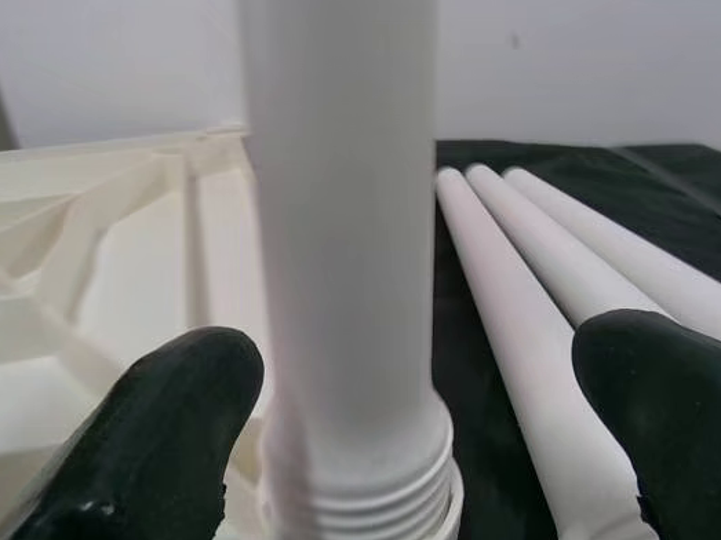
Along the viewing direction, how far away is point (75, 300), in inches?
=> 11.3 in
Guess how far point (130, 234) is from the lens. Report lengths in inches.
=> 14.5 in
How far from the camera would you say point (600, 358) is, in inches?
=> 3.5 in
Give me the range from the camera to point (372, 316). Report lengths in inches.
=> 4.0 in
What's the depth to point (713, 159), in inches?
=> 18.4 in
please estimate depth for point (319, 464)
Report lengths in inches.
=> 4.4 in
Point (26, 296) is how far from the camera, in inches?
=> 10.6 in
